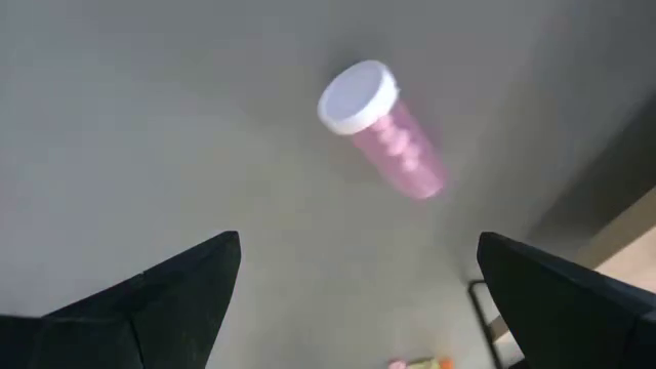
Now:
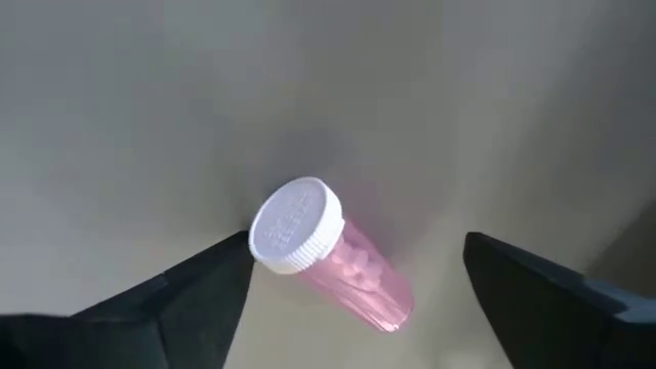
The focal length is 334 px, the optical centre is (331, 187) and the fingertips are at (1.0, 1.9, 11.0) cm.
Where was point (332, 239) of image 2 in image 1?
[383, 109]
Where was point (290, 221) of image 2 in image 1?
[353, 93]
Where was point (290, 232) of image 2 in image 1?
[352, 101]
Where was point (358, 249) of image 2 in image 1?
[403, 129]
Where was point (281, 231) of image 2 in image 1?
[346, 99]
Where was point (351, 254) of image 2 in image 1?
[396, 134]
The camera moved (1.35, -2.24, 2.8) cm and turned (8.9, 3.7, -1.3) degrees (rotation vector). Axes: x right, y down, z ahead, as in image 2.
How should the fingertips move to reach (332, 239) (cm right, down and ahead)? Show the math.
Match in image 1: (383, 109)
Lens distortion: small
Corrected for the turn = (383, 109) rotated by (-8.9, -3.7, 1.3) degrees = (361, 164)
Disparity in y = 164 - 239 = -75 px
Pixels from centre = 164 - 187 = -23 px
Depth = (focal length * move down - pixels from centre * move ahead) / disparity = (334 * (-2.24) - (-23) * 2.8) / (-75) = (-748.16 - (-64.4)) / (-75) = -683.76 / (-75) = 9.1 cm
Right of the camera = (x - centre x) * depth / focal length = (332 - 331) * 9.1 / 334 = 0.0 cm
Down from the camera = (y - centre y) * depth / focal length = (239 - 187) * 9.1 / 334 = 1.4 cm
From the fingertips = (right, down, depth) - fingertips = (0.0, 1.4, 9.1) - (1.0, 1.9, 11.0) = (-1.0, -0.5, -1.9) cm
Would closing now pinch that exact spot? maybe
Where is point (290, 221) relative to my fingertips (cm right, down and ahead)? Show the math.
Match in image 1: (353, 93)
Lens distortion: small
Corrected for the turn = (353, 93) rotated by (-8.9, -3.7, 1.3) degrees = (332, 147)
Disparity in y = 147 - 221 = -74 px
Pixels from centre = 147 - 187 = -40 px
Depth = (focal length * move down - pixels from centre * move ahead) / disparity = (334 * (-2.24) - (-40) * 2.8) / (-74) = (-748.16 - (-112)) / (-74) = -636.16 / (-74) = 8.6 cm
Right of the camera = (x - centre x) * depth / focal length = (290 - 331) * 8.6 / 334 = -1.1 cm
Down from the camera = (y - centre y) * depth / focal length = (221 - 187) * 8.6 / 334 = 0.9 cm
From the fingertips = (right, down, depth) - fingertips = (-1.1, 0.9, 8.6) - (1.0, 1.9, 11.0) = (-2.1, -1.0, -2.4) cm
Would closing now pinch that exact spot? maybe
